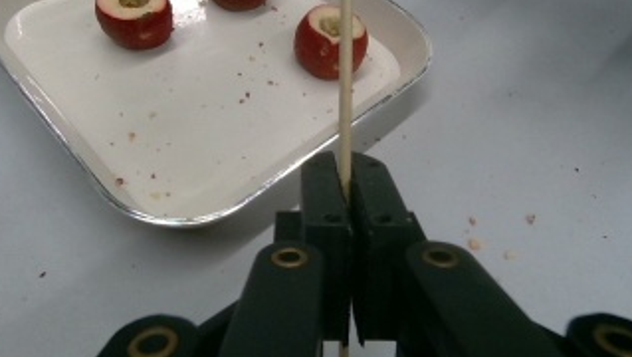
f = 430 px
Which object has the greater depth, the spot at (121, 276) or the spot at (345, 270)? The spot at (121, 276) lies farther out.
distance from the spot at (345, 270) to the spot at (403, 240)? I get 0.012 m.
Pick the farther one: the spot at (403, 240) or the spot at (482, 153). That would be the spot at (482, 153).
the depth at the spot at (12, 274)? Around 0.123 m.
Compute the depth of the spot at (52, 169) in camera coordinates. Looks like 0.143 m.
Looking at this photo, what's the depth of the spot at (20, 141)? Close to 0.147 m.
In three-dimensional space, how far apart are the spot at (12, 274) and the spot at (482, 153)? About 0.175 m, straight-line.
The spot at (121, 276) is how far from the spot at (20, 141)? Close to 0.065 m.
